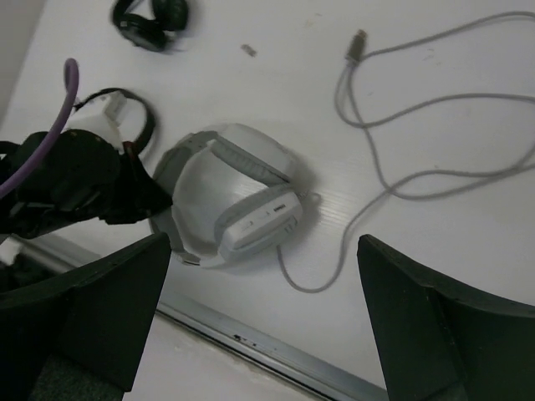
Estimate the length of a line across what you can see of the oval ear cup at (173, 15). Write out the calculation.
Physical size ≈ 5.5 cm
Opposite edges: (155, 15), (188, 15)
Size in the image = 188 − 155 = 33 px
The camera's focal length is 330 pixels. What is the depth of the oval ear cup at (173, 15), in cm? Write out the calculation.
Depth = focal length × physical size ÷ size in the image = 330 × 5.5 ÷ 33 = 55.0 cm
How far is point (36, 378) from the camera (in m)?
0.069
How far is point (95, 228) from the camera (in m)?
0.562
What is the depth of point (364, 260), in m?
0.139
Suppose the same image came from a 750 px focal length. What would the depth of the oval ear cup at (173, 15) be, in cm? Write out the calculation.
Depth = focal length × physical size ÷ size in the image = 750 × 5.5 ÷ 33 = 125.0 cm
